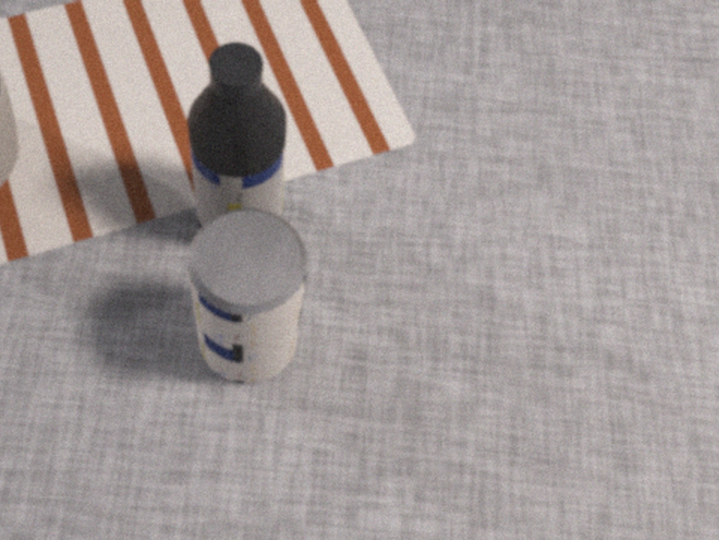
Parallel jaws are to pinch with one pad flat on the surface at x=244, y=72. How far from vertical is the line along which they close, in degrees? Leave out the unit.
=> 0
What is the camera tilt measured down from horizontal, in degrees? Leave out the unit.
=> 63
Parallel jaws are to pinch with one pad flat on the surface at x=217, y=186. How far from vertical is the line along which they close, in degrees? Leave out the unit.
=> 90
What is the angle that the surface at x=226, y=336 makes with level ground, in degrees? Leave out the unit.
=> 90
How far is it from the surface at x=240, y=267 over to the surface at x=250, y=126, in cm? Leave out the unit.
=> 8
